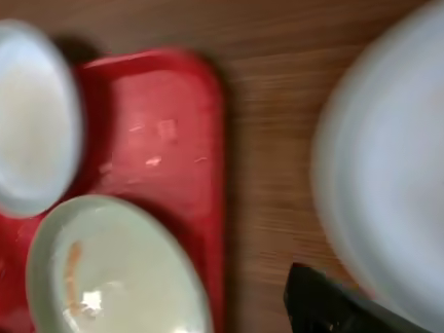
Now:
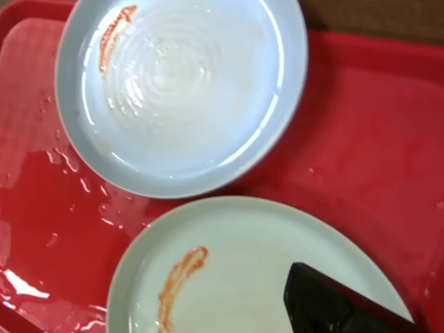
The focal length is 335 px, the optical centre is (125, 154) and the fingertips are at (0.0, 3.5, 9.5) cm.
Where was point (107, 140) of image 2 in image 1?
[7, 183]
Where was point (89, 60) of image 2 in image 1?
out of view
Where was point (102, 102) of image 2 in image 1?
out of view
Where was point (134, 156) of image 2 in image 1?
[24, 189]
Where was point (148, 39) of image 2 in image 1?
[6, 103]
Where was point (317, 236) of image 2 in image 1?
[130, 210]
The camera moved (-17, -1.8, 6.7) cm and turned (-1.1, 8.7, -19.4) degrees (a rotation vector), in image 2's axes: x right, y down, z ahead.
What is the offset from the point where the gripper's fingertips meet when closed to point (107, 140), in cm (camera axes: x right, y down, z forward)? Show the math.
Match in image 1: (7, 183)
Lens distortion: small
Corrected for the turn = (7, 183) rotated by (1.1, -8.7, 19.4) degrees = (-55, 126)
Disparity in x = -55 - 107 = -162 px
Pixels from centre = -55 - 125 = -180 px
Depth = (focal length × move right - pixels from centre × move ahead) / disparity = (335 × (-17) - (-180) × 6.7) / (-162) = (-5695 - (-1206)) / (-162) = -4489 / (-162) = 27.7 cm
Right of the camera = (x - centre x) × depth / focal length = (107 - 125) × 27.7 / 335 = -1.5 cm
Down from the camera = (y - centre y) × depth / focal length = (140 - 154) × 27.7 / 335 = -1.2 cm
From the fingertips = (right, down, depth) - fingertips = (-1.5, -1.2, 27.7) - (0.0, 3.5, 9.5) = (-1.5, -4.7, 18.2) cm
Would the fingertips close on that exact spot? no
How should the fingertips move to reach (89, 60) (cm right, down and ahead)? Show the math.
Match in image 1: out of view, so can't triangulate
Depth by eye ≈ 28.0 cm
Right of the camera = (x - centre x) × depth / focal length = (89 - 125) × 28.0 / 335 = -3.0 cm
Down from the camera = (y - centre y) × depth / focal length = (60 - 154) × 28.0 / 335 = -7.9 cm
From the fingertips = (right, down, depth) - fingertips = (-3.0, -7.9, 28.0) - (0.0, 3.5, 9.5) = (-3.0, -11.4, 18.5) cm
Would the fingertips close on that exact spot? no
